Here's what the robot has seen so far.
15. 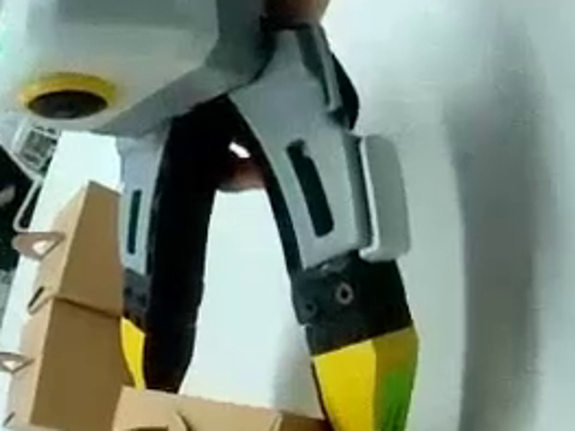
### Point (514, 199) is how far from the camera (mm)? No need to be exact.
I'd say 172 mm.

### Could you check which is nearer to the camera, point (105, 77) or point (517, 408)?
It's point (105, 77).

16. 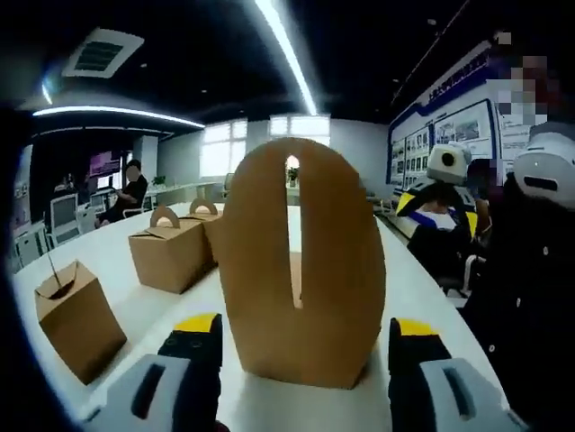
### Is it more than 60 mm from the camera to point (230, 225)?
Yes.

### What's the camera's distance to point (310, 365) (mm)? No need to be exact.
I'd say 100 mm.

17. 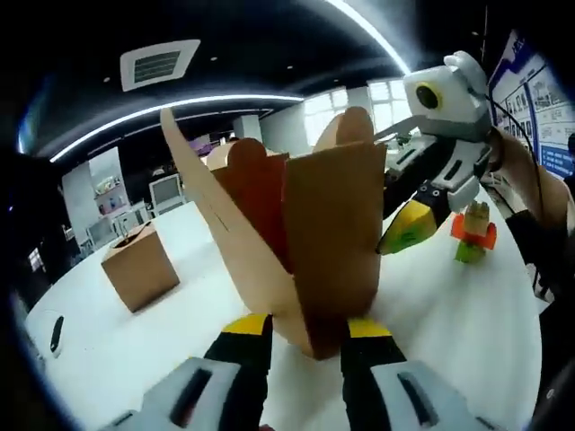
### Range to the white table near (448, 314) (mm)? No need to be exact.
Roughly 113 mm.

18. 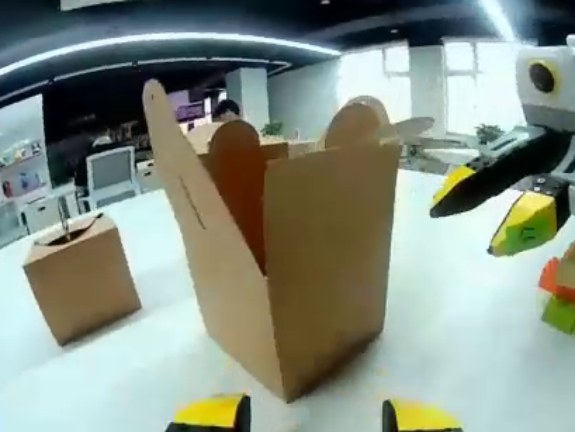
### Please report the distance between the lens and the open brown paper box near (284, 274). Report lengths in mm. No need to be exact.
Maybe 120 mm.

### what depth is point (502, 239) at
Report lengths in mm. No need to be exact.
127 mm.

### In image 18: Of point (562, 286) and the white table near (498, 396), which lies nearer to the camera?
Pretty sure it's the white table near (498, 396).

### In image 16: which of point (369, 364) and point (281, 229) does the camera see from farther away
Point (369, 364), I'd say.

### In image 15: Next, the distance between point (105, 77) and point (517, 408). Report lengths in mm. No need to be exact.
Best guess: 166 mm.

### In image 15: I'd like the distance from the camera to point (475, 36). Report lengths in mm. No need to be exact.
The camera is 215 mm from point (475, 36).

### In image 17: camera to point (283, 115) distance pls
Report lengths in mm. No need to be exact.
The camera is 5169 mm from point (283, 115).

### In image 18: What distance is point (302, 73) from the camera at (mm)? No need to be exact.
5669 mm, roughly.

